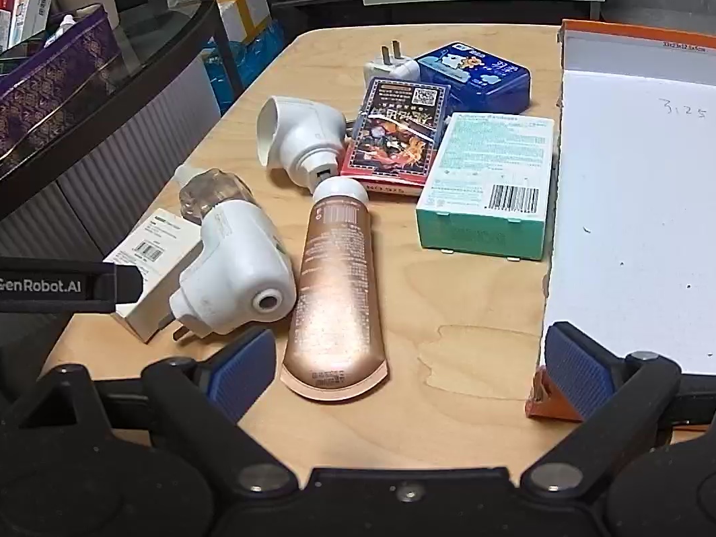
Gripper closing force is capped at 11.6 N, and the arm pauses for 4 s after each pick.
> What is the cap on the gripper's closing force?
11.6 N
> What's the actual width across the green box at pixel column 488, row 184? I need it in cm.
Around 7.0 centimeters
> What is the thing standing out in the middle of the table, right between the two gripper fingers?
A copper-coloured tube with a white cap
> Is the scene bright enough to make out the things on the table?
Yes, the table is evenly lit and the items on it are easy to make out.
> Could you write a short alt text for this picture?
A robot gripper faces a wooden table holding a tube, small boxes and white plug-in devices.
